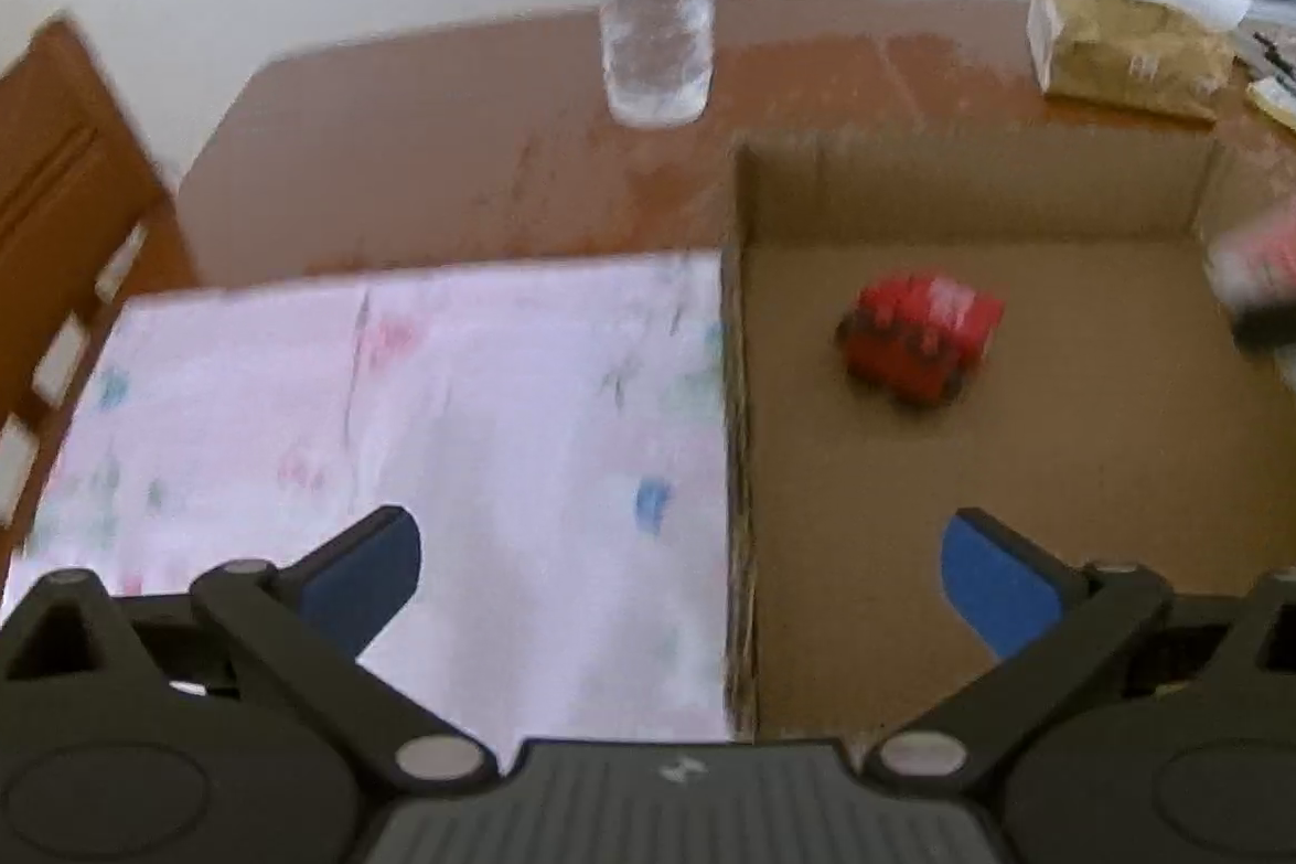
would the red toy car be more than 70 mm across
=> No.
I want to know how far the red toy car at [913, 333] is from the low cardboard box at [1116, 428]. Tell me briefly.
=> Approximately 93 mm.
